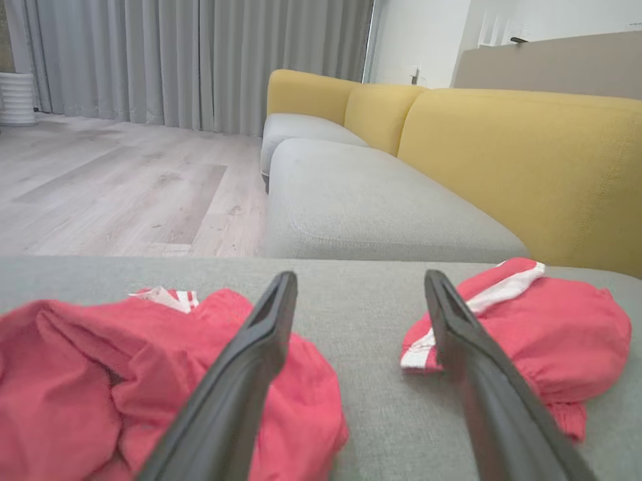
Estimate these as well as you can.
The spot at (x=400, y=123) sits 63.9 inches from the camera.
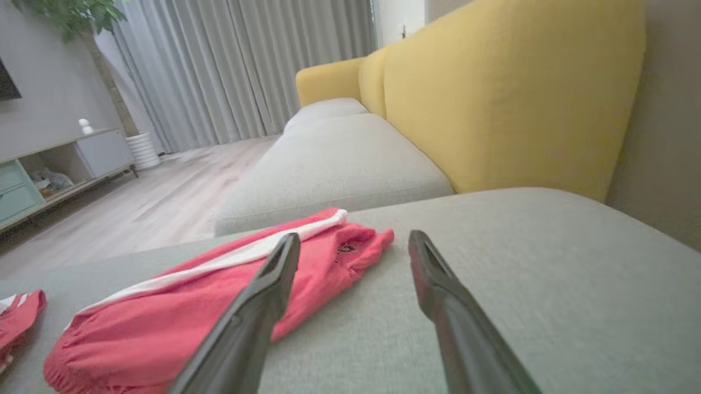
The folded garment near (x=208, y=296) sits 8.6 inches from the camera.
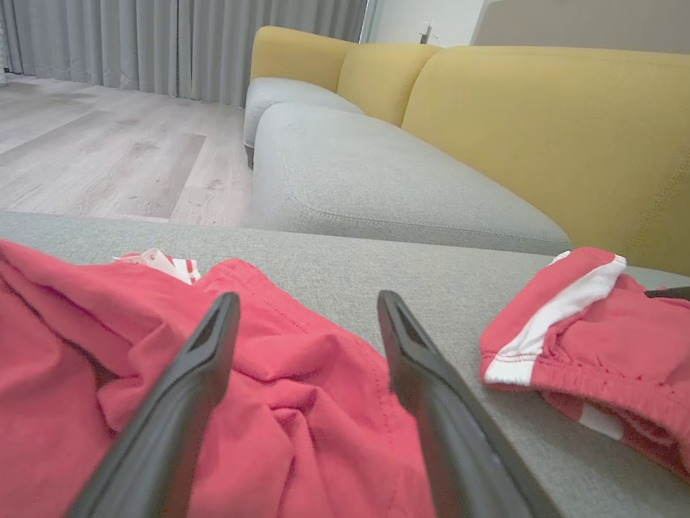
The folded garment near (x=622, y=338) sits 8.0 inches from the camera.
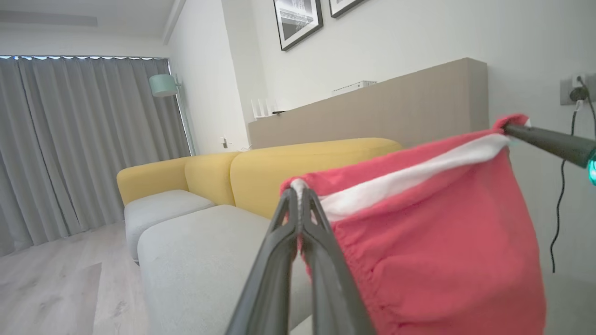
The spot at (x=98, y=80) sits 103.7 inches from the camera.
